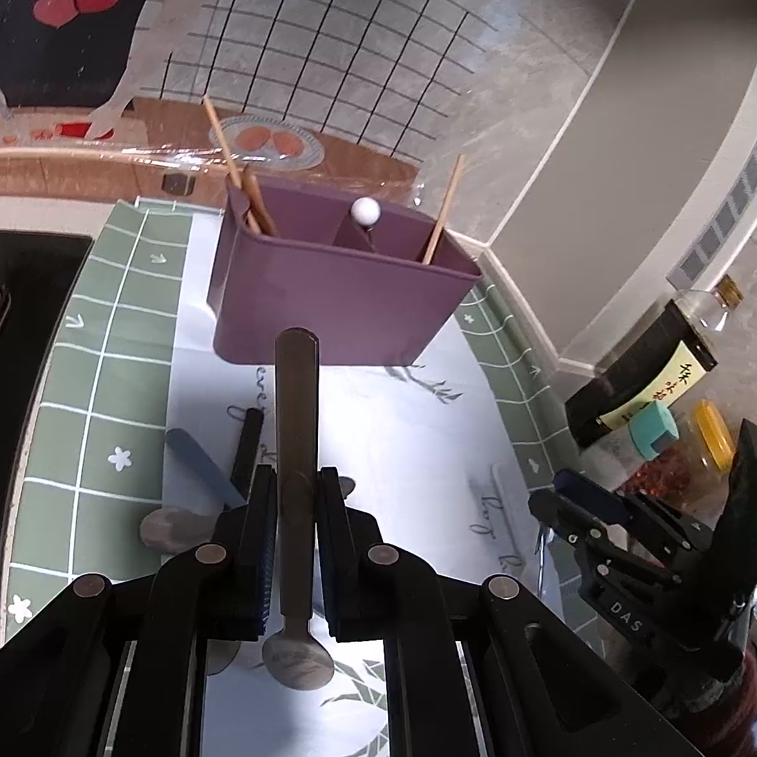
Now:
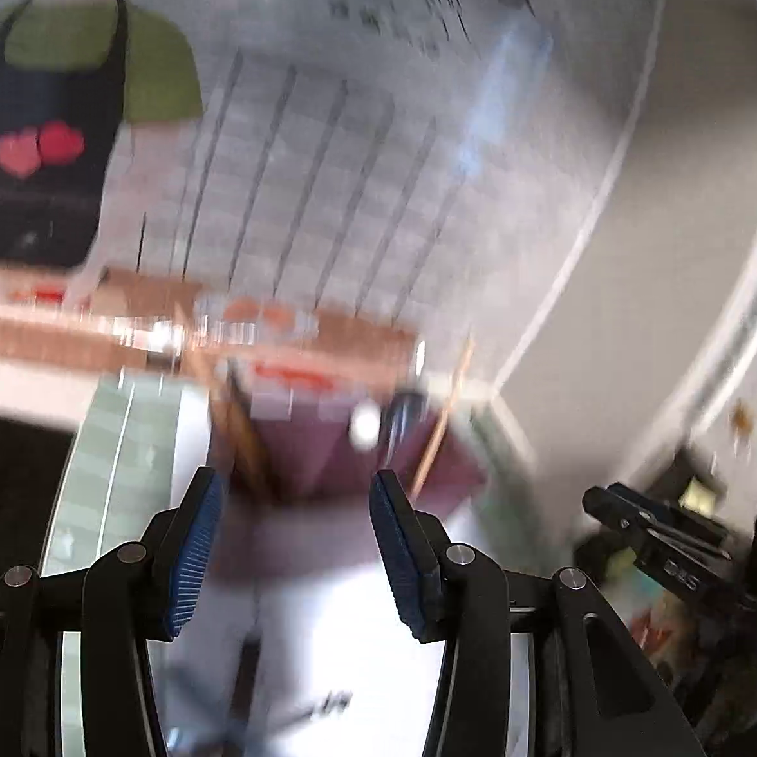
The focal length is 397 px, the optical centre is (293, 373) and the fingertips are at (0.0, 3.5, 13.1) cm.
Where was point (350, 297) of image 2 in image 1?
[353, 125]
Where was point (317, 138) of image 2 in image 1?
out of view
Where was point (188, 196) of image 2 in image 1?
[210, 38]
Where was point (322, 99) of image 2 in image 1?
out of view
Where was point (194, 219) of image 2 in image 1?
[214, 58]
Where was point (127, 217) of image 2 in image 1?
[153, 56]
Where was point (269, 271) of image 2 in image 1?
[280, 103]
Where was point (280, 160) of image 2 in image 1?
[294, 7]
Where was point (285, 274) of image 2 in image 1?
[294, 105]
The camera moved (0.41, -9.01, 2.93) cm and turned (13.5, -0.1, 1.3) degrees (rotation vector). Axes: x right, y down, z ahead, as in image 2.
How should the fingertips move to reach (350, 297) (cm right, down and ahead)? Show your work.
Same point in image 1: (353, 125)
Lens distortion: too large to triangulate
Depth by eye: about 36.2 cm
Right of the camera = (x - centre x) * depth / focal length = (350 - 293) * 36.2 / 397 = 5.2 cm
Down from the camera = (y - centre y) * depth / focal length = (297 - 373) * 36.2 / 397 = -6.9 cm
Offset = (right, down, depth) - fingertips = (5.2, -6.9, 36.2) - (0.0, 3.5, 13.1) = (5.2, -10.4, 23.1) cm
Between the fingers? no
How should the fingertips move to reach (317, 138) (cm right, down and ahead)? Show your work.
Same point in image 1: out of view, so can't triangulate
Depth by eye: about 26.6 cm
Right of the camera: about 1.8 cm
Down from the camera: about -18.1 cm
Offset = (right, down, depth) - fingertips = (1.8, -18.1, 26.6) - (0.0, 3.5, 13.1) = (1.8, -21.6, 13.5) cm
Between the fingers? no
